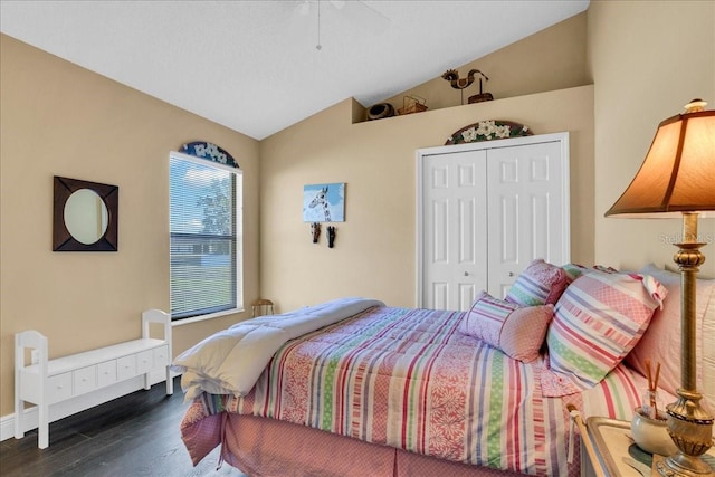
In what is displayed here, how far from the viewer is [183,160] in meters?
3.60

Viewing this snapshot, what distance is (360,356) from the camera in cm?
163

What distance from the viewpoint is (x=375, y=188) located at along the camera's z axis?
3916 mm

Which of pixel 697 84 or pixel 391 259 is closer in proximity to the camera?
pixel 697 84

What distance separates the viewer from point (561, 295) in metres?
1.75

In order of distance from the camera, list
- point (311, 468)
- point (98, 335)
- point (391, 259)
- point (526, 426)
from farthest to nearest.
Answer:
point (391, 259)
point (98, 335)
point (311, 468)
point (526, 426)

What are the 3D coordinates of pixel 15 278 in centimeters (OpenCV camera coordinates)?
(-223, 26, 238)

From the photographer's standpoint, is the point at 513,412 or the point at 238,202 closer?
the point at 513,412

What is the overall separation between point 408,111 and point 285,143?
151 centimetres

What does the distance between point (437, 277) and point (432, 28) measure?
227 centimetres

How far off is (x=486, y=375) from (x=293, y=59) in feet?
9.73

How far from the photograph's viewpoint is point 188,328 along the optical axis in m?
3.61

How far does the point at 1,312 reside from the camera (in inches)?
91.5

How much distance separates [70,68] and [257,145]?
2050mm

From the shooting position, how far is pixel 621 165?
2.25 metres

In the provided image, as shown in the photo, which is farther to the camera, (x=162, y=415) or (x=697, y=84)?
(x=162, y=415)

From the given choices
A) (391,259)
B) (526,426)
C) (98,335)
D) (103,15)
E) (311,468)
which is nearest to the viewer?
(526,426)

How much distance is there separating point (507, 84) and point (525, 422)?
132 inches

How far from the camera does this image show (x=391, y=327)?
85.0 inches

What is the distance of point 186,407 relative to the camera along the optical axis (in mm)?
2781

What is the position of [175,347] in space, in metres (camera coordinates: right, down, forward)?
(-1.73, 1.05, 3.49)

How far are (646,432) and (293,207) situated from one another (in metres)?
3.84

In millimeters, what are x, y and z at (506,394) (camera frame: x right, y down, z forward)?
(541, 567, 1324)
